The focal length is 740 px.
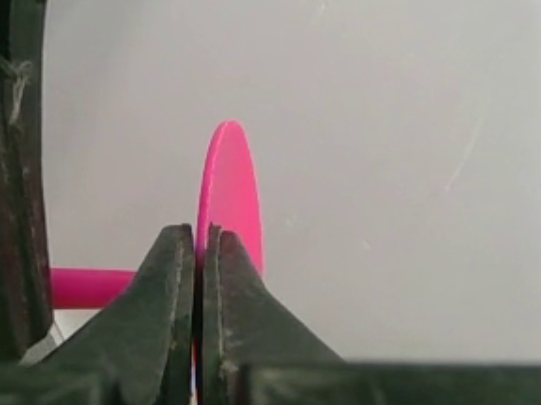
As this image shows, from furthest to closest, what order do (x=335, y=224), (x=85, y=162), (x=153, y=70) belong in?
(x=85, y=162)
(x=153, y=70)
(x=335, y=224)

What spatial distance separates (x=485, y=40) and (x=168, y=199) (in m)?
0.33

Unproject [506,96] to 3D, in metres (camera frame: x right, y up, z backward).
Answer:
(0.172, 0.079, -0.553)

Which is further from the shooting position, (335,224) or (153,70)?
(153,70)

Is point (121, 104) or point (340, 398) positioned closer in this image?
point (340, 398)

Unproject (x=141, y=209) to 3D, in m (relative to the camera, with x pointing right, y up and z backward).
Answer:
(-0.131, -0.006, -0.745)

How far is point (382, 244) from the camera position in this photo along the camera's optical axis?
603 mm

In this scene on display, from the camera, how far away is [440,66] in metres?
0.58

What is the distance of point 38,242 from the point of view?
0.15 meters

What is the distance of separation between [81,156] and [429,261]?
1.319 ft

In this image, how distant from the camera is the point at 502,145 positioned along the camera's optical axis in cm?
55.3

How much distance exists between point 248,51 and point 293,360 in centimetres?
61.5

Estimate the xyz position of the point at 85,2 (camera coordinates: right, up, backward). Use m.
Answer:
(-0.207, 0.223, -0.798)

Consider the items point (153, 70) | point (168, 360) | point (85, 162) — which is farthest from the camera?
point (85, 162)

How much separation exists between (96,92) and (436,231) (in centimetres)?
40.2

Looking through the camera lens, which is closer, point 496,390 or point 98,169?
point 496,390

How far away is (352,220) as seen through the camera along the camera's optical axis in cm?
61.8

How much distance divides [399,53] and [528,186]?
5.76 inches

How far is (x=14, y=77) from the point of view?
12.7cm

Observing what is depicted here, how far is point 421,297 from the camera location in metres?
0.58

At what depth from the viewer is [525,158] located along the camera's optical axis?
1.786 feet

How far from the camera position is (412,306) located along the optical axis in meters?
0.59

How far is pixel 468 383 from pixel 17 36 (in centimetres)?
10.8
